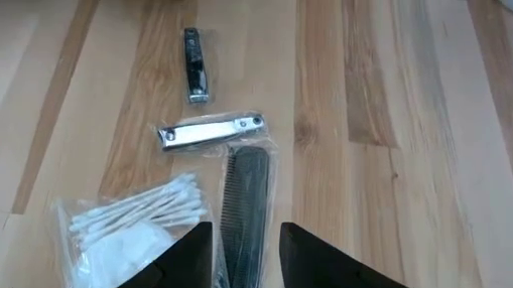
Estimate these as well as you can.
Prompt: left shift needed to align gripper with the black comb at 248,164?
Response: nope

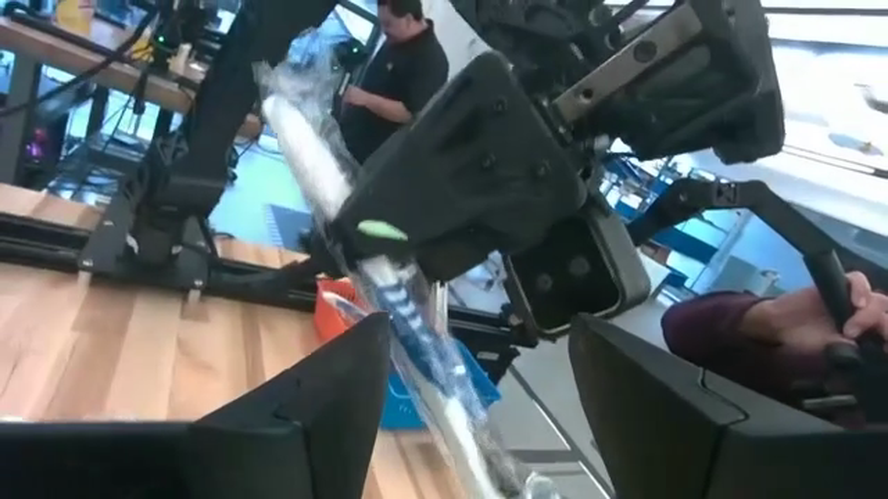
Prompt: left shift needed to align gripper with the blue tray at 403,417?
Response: yep

